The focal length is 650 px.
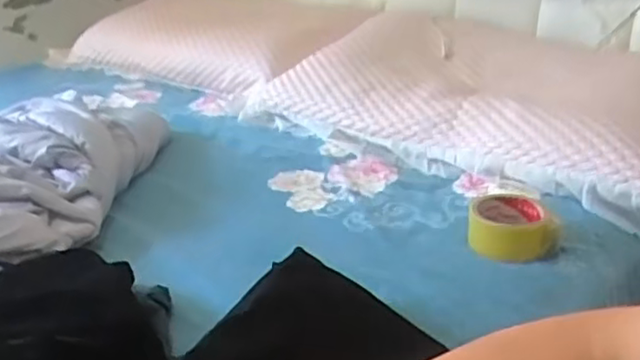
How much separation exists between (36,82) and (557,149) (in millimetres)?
1241

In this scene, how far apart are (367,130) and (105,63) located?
0.93 metres

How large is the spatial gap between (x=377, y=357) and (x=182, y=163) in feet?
1.96

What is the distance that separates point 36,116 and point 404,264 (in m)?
0.60

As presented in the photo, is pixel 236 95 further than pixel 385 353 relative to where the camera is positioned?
Yes

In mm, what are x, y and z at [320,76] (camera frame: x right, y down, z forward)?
(0, -186, 1171)

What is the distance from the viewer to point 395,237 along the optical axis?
0.79m

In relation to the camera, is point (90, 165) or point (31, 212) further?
point (90, 165)

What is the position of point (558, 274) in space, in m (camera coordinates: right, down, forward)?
(0.255, 0.101, 0.692)

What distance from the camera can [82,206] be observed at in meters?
0.81

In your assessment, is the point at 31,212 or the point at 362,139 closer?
the point at 31,212

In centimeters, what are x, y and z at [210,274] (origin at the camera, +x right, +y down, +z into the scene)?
(-12.4, 10.7, 73.5)

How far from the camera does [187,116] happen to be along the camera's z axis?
126.4 centimetres

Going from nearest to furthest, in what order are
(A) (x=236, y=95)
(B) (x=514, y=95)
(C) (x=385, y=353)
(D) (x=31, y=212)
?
(C) (x=385, y=353)
(D) (x=31, y=212)
(B) (x=514, y=95)
(A) (x=236, y=95)

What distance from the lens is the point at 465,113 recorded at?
3.143 feet

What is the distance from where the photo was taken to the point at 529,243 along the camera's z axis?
72.5 centimetres

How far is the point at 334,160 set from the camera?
1.04 meters

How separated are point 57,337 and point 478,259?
0.45 m

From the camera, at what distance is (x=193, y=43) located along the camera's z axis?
1486 mm

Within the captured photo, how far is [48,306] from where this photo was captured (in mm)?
529

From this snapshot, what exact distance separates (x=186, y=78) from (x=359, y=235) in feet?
2.84

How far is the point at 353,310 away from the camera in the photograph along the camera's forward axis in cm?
56.6

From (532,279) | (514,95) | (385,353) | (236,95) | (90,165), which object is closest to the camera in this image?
(385,353)
